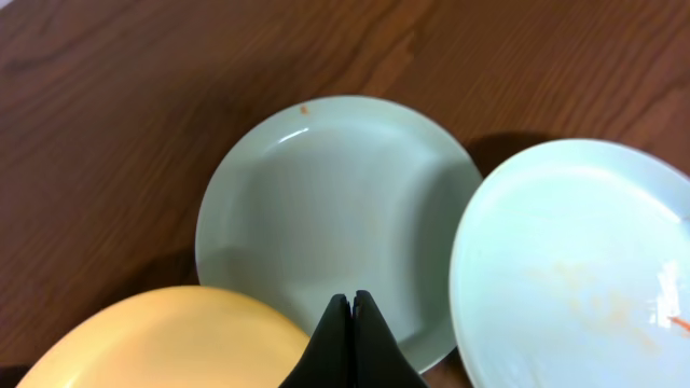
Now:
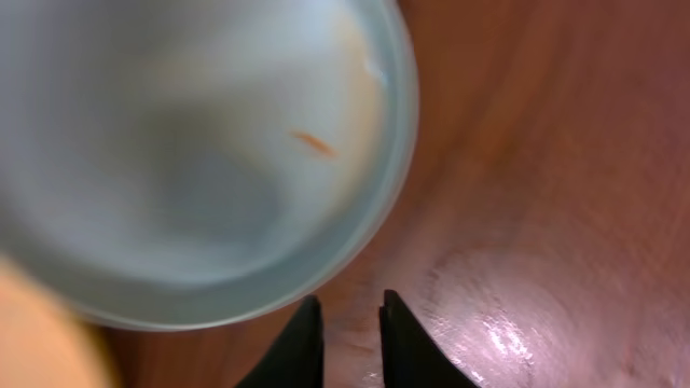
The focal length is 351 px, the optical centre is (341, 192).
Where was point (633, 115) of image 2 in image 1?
out of view
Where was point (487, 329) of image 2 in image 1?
out of view
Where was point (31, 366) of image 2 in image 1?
out of view
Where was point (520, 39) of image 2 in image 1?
out of view
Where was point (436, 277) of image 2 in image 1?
out of view
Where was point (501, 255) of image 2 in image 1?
out of view
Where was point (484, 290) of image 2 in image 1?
out of view
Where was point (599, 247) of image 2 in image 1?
out of view
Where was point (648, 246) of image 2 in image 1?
out of view
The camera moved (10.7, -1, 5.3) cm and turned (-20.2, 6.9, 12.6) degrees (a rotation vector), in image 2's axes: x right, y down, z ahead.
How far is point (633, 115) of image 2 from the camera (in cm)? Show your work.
Match in image 1: out of view, so can't triangulate
Estimated depth ≈ 18.4 cm
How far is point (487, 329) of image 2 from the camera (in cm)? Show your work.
Match in image 1: out of view, so can't triangulate
Estimated depth ≈ 18.1 cm
